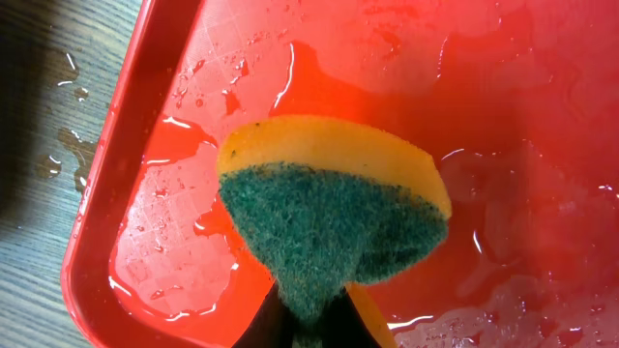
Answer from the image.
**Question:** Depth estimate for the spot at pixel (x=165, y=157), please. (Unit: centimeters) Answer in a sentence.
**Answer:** In camera coordinates, the spot at pixel (x=165, y=157) has a depth of 14.5 centimetres.

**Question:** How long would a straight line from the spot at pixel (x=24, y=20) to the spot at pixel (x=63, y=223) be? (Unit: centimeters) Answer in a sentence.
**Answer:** The Euclidean distance from the spot at pixel (x=24, y=20) to the spot at pixel (x=63, y=223) measures 9.4 centimetres.

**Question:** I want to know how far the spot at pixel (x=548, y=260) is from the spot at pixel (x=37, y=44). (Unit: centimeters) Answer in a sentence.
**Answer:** The vector from the spot at pixel (x=548, y=260) to the spot at pixel (x=37, y=44) has a length of 26.1 centimetres.

